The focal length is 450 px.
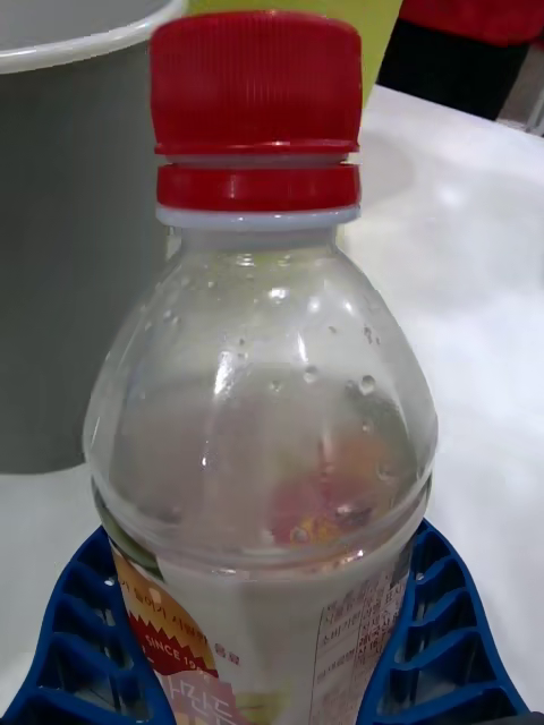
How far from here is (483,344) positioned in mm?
389

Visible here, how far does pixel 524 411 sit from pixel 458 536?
5.02 inches

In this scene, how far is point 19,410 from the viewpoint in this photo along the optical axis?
22.7 cm

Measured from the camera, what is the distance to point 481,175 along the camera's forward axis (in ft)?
1.921

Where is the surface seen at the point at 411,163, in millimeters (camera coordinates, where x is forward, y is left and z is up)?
(586, -187, 266)

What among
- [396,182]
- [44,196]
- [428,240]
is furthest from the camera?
[396,182]

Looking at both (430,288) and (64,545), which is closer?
(64,545)

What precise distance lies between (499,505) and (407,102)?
0.674m

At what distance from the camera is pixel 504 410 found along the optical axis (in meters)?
0.346

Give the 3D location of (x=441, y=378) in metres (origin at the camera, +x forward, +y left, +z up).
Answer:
(0.360, -0.138, -0.011)

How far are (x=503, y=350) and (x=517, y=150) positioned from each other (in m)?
0.431

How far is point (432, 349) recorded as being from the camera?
379 millimetres

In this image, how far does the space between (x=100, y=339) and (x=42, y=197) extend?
3.04 inches

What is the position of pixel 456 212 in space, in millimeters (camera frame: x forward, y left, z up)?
(520, -218, 179)

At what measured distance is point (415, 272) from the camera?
0.442 metres

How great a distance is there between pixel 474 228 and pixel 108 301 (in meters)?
0.446

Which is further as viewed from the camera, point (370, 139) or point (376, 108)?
point (376, 108)

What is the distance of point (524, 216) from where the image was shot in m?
0.530

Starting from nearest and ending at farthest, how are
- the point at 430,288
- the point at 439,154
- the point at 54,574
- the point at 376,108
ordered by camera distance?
the point at 54,574
the point at 430,288
the point at 439,154
the point at 376,108

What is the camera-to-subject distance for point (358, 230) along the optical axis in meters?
0.477

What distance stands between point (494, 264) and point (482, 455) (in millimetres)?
239

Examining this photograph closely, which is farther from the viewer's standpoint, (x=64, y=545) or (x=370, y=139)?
(x=370, y=139)

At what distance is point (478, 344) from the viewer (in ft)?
1.274
